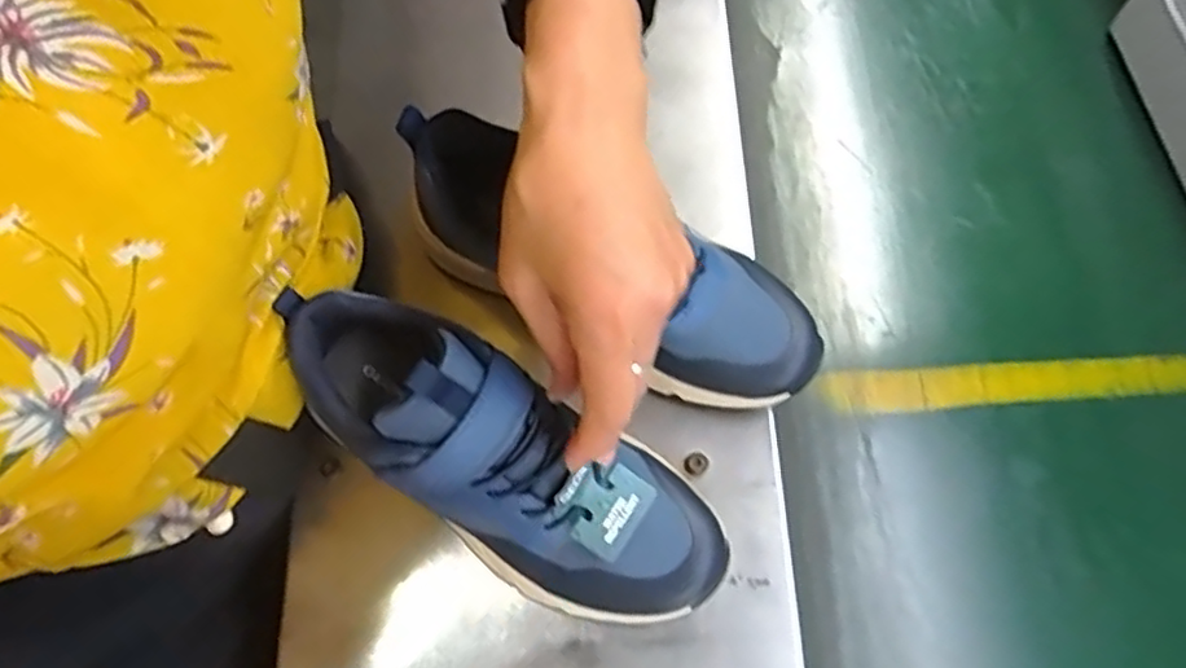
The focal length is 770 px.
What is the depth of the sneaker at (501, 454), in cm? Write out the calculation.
Edges: (277, 300), (714, 594)
Physical size across the view ≈ 24.8 cm
Apparent size = √((714 − 277)² + (594 − 300)²) = 527 px
Depth = focal length × physical size / apparent size = 770 × 24.8 / 527 = 36.2 cm
